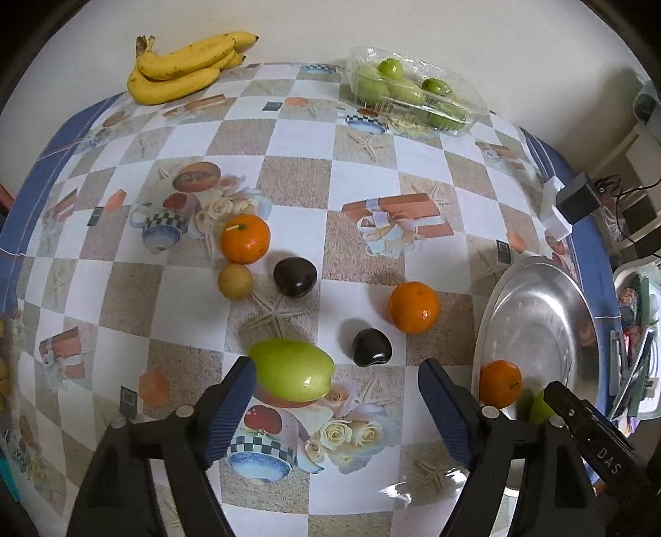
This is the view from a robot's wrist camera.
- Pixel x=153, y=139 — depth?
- I'd say 21.2 centimeters.
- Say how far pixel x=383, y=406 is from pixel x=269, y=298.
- About 11.5 centimeters.
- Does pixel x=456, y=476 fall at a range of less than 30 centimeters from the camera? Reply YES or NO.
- YES
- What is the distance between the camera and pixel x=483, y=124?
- 30.1 centimeters, roughly.
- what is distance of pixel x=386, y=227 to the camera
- The camera is 20.9 centimeters from pixel x=386, y=227.
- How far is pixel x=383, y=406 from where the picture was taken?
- Close to 16.8 centimeters.
